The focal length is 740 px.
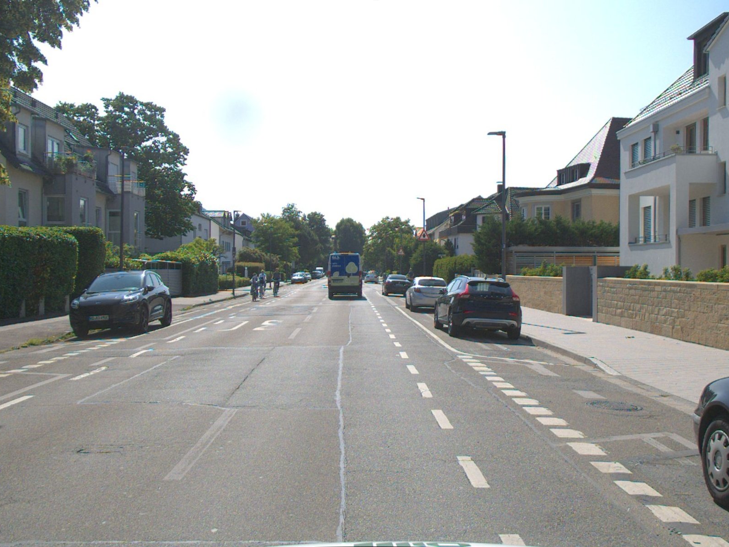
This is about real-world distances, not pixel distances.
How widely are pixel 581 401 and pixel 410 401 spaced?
85.5 inches

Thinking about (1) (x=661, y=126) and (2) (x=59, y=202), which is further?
(2) (x=59, y=202)

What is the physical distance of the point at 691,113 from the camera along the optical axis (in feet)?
94.5

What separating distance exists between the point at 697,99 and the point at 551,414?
937 inches

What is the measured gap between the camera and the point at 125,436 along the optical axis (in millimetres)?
7166

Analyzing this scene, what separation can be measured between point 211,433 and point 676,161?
24.0 m

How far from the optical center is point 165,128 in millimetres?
58414

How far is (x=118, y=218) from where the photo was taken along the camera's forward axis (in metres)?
47.3

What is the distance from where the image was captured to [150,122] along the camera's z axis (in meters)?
58.9

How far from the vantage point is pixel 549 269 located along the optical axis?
30.5 meters

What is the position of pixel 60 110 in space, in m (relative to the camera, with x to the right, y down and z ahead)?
(-23.32, -11.89, 56.71)

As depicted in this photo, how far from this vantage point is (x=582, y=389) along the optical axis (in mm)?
10233

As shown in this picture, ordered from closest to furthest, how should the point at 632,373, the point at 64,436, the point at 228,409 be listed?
1. the point at 64,436
2. the point at 228,409
3. the point at 632,373

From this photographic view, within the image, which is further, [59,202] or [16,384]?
[59,202]

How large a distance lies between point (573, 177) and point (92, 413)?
1958 inches

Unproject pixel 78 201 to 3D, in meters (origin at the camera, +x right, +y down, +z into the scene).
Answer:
(-14.74, -3.52, 38.00)

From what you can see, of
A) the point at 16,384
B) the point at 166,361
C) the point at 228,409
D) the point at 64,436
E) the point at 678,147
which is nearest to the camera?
the point at 64,436

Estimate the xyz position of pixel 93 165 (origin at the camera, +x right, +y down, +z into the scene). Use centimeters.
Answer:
(-1485, -564, 4048)

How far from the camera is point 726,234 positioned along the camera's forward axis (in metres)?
26.0

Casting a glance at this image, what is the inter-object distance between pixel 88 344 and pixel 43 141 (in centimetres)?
2422

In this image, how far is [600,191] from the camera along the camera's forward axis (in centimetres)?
4970

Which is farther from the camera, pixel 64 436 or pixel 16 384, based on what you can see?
pixel 16 384

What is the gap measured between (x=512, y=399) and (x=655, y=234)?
25419mm
